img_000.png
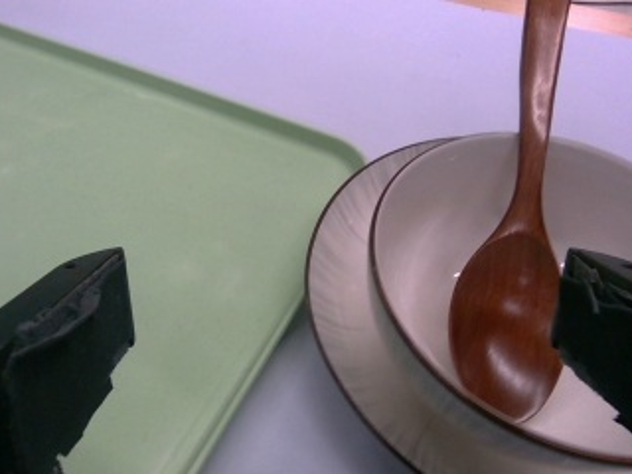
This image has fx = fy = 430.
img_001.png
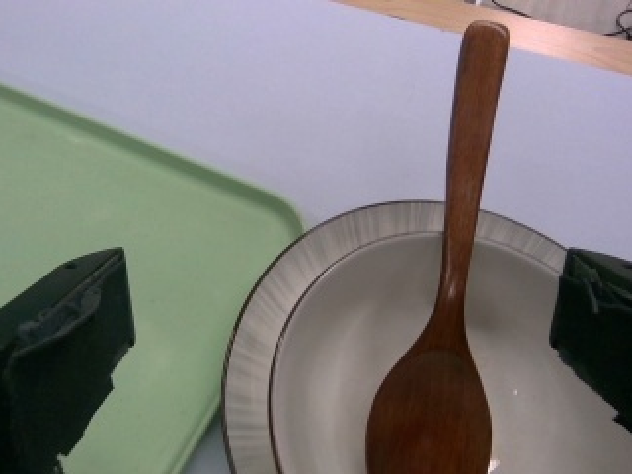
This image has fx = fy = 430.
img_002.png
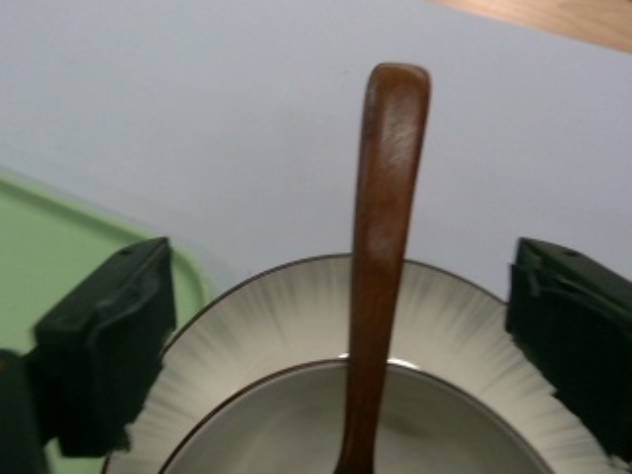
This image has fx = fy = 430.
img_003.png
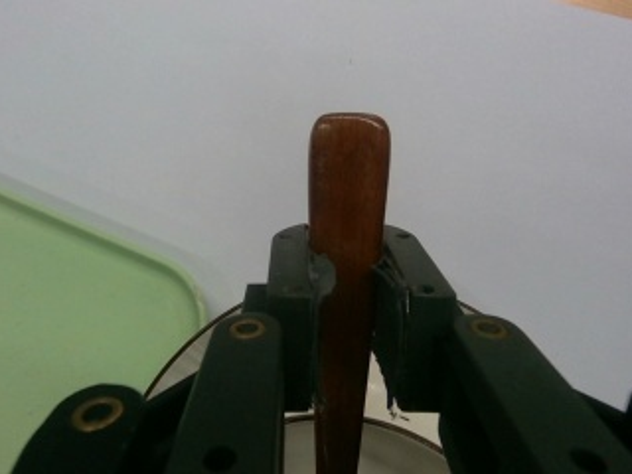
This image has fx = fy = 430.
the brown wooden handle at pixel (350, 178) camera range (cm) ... 8
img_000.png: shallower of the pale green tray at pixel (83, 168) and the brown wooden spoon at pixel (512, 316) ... brown wooden spoon
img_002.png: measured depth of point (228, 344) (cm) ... 17
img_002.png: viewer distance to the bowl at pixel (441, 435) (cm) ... 13
